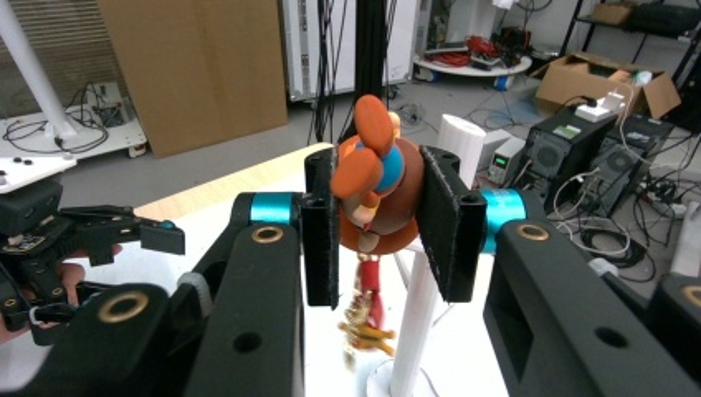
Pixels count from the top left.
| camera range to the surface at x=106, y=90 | 198.3 cm. |
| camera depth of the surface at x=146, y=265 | 42.7 cm. |
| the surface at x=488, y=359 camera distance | 33.4 cm. |
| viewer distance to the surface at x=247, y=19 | 174.6 cm. |
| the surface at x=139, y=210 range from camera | 52.9 cm. |
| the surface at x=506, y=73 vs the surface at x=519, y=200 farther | The surface at x=506, y=73. |
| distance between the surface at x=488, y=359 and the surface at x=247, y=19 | 185.6 cm. |
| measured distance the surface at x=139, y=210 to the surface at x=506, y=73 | 265.4 cm. |
